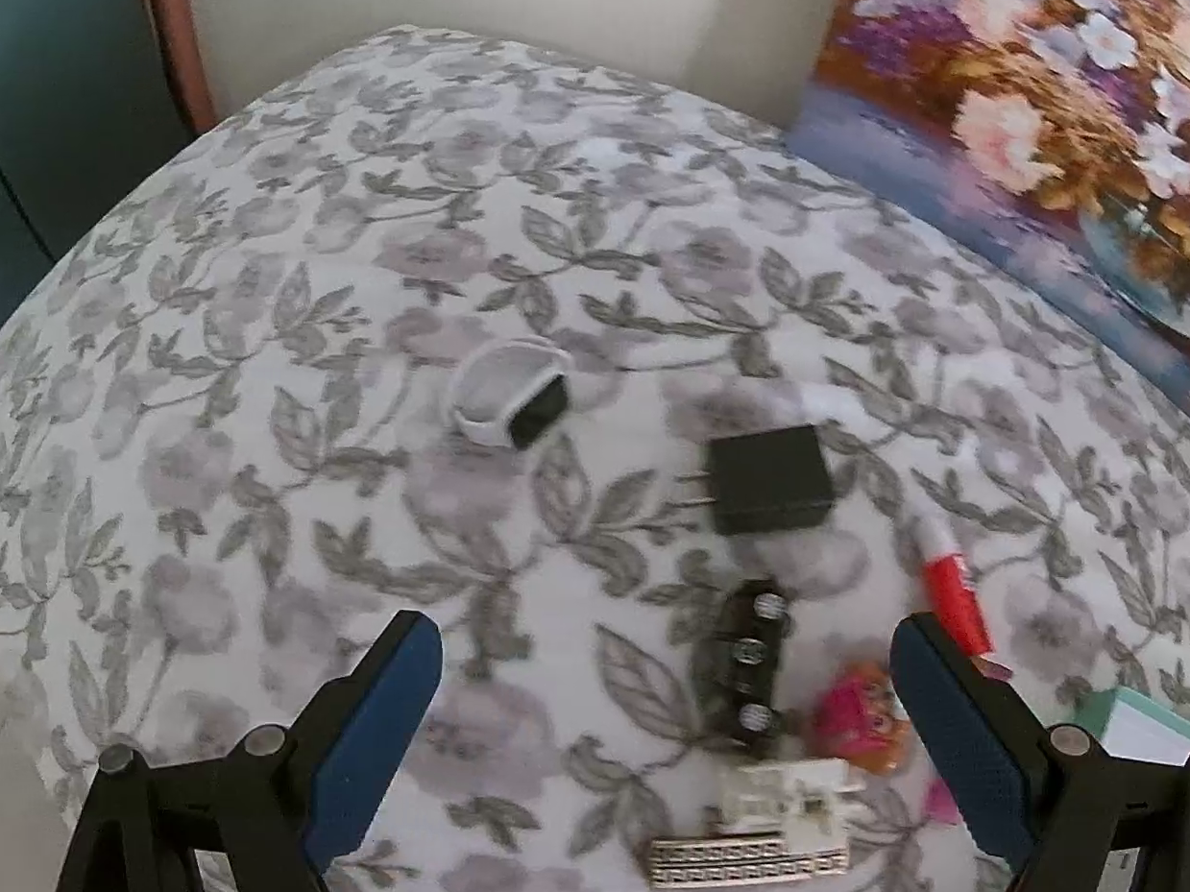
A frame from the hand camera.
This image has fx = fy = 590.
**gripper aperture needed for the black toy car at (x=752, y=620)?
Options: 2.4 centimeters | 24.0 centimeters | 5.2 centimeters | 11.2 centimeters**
2.4 centimeters

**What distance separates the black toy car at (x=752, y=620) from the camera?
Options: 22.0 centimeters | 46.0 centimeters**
22.0 centimeters

